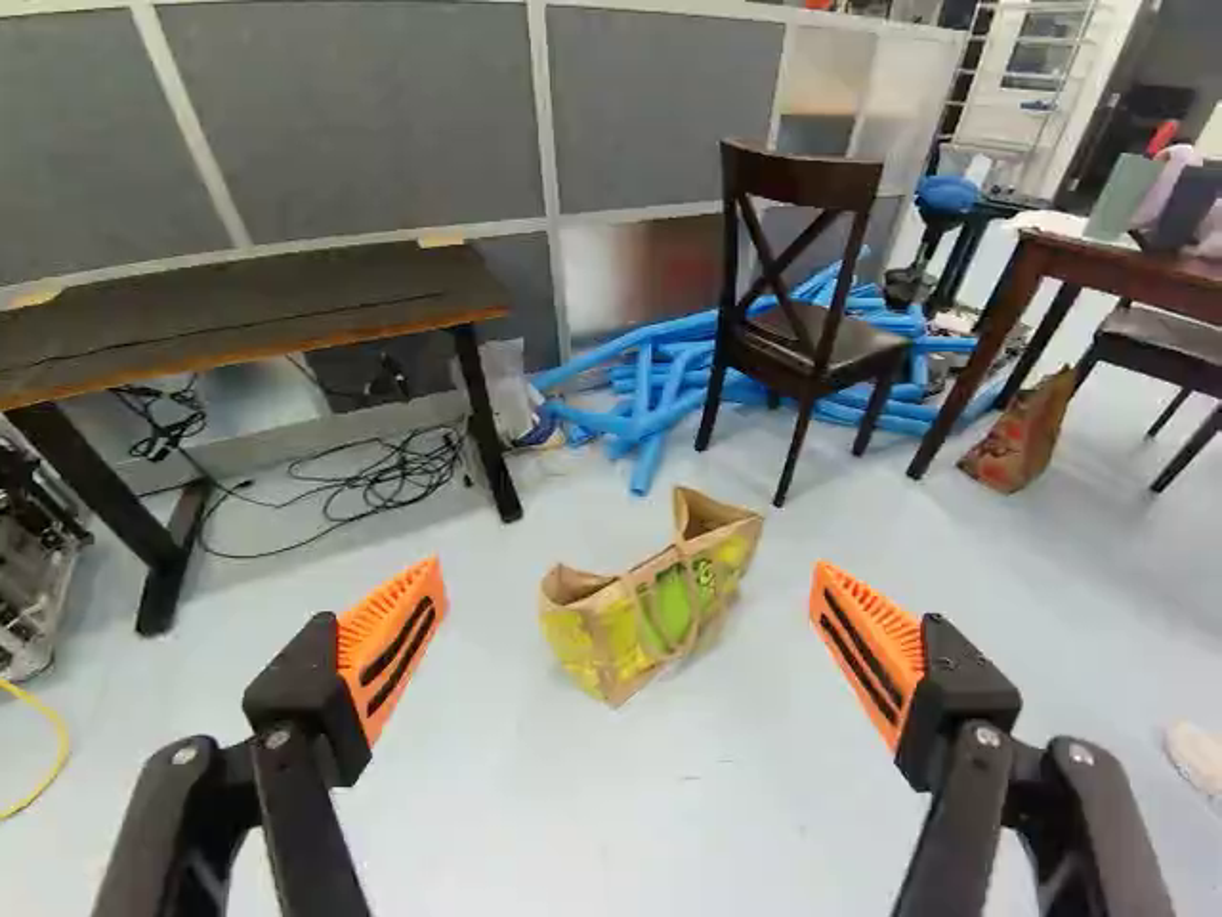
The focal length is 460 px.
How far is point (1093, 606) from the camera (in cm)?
117.9
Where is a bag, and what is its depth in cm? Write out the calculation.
Position in the image: (613, 629)
Opposite edges: (558, 656), (755, 513)
Size in pixels = sqrt((755 - 558)**2 + (656 - 513)**2) = 243 px
Physical size ~ 51.8 cm
Distance from the camera = focal length * physical size / size in pixels = 460 * 51.8 / 243 = 98.1 cm
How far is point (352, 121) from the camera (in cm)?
117.3
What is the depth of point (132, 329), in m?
0.86
